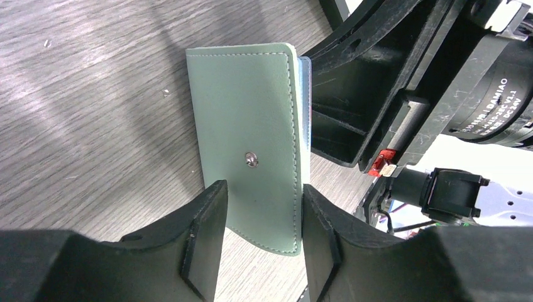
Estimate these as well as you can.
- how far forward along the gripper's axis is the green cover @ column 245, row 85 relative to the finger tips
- Looks like 2.1 centimeters.
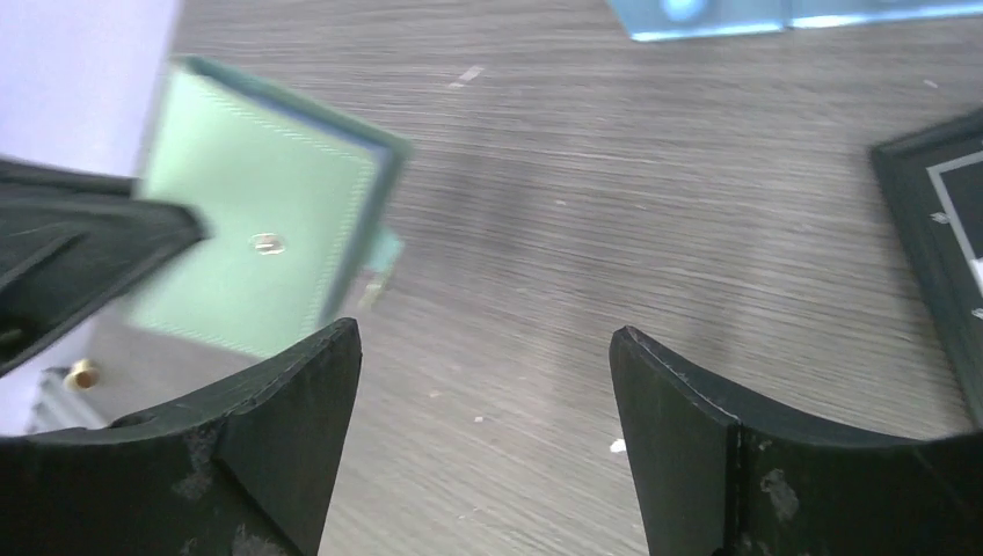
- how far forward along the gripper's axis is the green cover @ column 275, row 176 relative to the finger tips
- Looks like 5.3 centimeters.
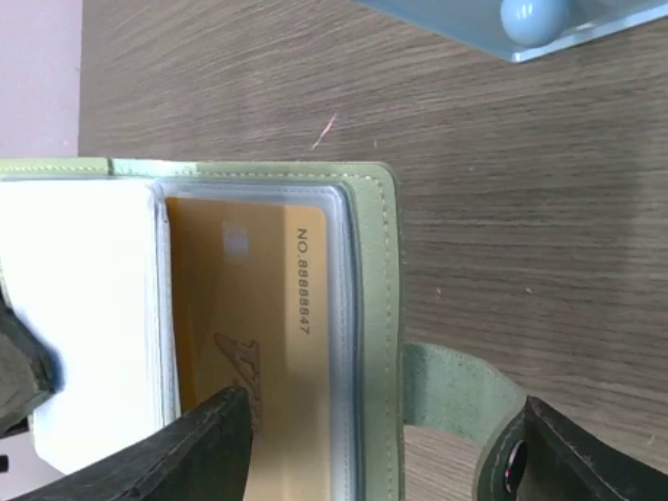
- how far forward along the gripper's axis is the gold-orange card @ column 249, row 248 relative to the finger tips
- Looks like 3.0 centimeters.
